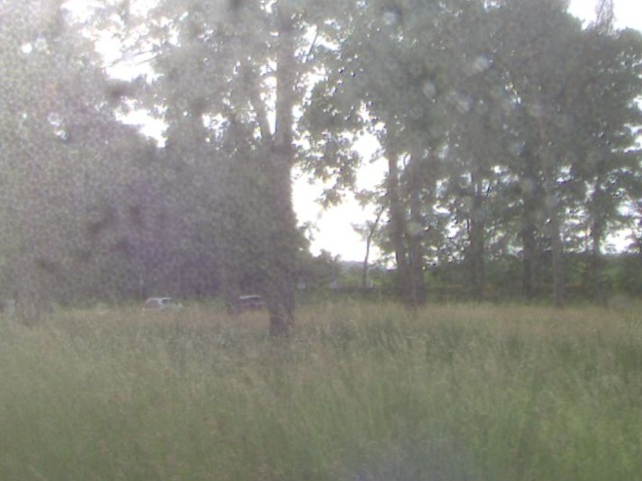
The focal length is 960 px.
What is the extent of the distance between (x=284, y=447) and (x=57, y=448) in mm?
1171

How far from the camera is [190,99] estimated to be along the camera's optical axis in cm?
1992

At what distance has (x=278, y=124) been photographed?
68.2ft

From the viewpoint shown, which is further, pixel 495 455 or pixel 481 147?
pixel 481 147

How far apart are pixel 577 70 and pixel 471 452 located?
14.4ft

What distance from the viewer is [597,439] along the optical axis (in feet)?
14.2

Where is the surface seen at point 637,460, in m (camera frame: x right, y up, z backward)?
(1.31, -0.88, -4.07)

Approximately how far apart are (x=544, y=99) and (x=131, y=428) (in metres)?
47.9

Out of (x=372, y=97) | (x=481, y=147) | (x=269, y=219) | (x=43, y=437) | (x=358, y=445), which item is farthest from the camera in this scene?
(x=481, y=147)

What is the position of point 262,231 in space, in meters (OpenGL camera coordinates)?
(-1.41, 0.20, -22.65)

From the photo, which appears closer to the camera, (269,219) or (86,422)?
(86,422)

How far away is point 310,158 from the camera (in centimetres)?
2316

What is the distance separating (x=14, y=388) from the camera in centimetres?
501

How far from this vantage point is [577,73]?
817cm

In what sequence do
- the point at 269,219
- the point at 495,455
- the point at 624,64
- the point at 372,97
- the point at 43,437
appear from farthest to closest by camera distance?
1. the point at 269,219
2. the point at 372,97
3. the point at 624,64
4. the point at 43,437
5. the point at 495,455

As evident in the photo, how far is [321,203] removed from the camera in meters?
23.2

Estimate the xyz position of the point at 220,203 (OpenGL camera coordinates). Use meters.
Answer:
(-2.28, 0.79, -21.51)

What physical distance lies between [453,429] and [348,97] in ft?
49.9

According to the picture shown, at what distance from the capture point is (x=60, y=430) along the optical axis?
16.3 ft

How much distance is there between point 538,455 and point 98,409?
2.24 m

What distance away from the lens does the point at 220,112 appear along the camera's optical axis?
70.6 feet

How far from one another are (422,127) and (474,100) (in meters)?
32.0

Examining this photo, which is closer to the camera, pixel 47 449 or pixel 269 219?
pixel 47 449
